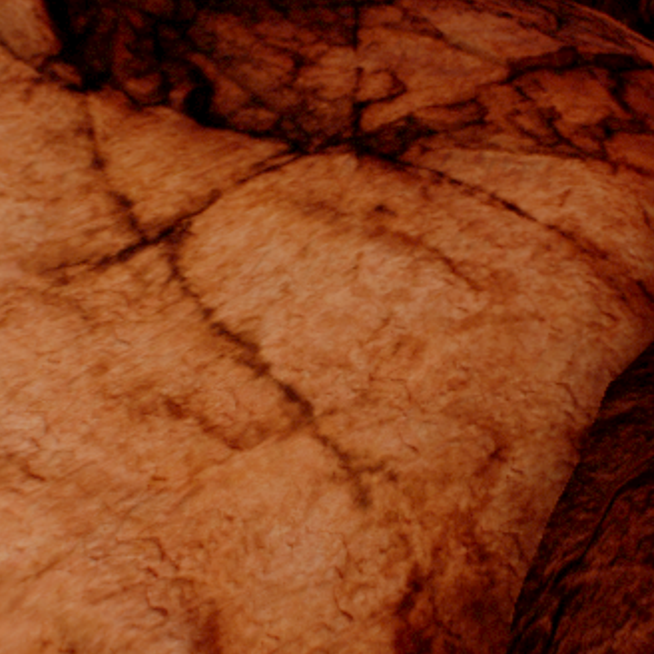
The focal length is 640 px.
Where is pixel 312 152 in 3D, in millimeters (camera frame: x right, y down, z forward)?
(-86, -1236, 4674)

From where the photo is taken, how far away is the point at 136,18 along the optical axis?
5.57 metres

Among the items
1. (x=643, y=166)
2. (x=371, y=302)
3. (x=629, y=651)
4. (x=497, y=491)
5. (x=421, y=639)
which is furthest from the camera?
(x=643, y=166)

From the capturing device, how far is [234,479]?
11.3 feet

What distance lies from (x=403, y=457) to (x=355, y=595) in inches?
30.3

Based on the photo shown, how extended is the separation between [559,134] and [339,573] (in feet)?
11.6

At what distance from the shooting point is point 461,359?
3713 millimetres

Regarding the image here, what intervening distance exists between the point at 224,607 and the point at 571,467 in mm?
2040

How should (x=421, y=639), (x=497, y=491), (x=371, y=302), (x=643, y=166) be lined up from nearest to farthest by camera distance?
(x=421, y=639)
(x=497, y=491)
(x=371, y=302)
(x=643, y=166)

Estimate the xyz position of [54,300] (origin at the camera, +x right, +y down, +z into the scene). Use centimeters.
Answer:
(-163, -15, 403)

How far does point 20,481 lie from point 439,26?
201 inches

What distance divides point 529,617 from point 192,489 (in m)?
1.88

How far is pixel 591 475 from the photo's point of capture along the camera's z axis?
3382mm

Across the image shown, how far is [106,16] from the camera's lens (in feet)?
17.8

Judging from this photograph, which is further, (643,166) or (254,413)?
(643,166)

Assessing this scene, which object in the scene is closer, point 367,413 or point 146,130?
point 367,413

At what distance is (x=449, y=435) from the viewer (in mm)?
3564

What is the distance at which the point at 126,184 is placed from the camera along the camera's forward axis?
4.54 meters

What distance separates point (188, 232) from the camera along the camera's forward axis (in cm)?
425

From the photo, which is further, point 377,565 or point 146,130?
point 146,130

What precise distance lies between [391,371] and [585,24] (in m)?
5.27

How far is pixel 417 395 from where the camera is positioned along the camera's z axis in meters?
3.64

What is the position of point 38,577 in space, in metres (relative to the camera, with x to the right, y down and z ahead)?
(-1.38, 1.22, 3.16)
